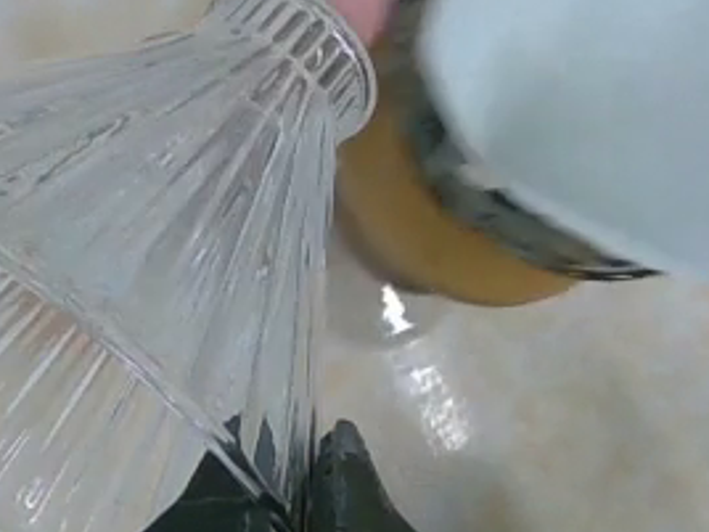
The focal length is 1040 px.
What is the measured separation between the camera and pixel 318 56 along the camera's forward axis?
0.17 m

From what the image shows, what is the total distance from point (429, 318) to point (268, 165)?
319mm

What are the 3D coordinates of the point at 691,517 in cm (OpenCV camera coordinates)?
(15.2, 11.4, 47.3)

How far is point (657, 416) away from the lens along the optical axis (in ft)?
1.57

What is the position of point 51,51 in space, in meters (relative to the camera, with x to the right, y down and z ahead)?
(-0.131, -0.092, 0.442)

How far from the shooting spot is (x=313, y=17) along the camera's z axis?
0.567 ft

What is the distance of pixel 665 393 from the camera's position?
483 mm

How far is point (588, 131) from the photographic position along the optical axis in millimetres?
234

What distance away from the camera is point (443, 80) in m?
0.23

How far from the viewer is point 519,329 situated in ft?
1.54

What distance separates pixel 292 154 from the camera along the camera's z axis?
6.03 inches

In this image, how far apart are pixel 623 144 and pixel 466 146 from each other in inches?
1.41

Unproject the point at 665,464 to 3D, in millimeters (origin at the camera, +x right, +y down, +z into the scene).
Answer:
(140, 90, 475)

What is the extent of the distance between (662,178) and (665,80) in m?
0.02

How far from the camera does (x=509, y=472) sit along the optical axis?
45.5 centimetres
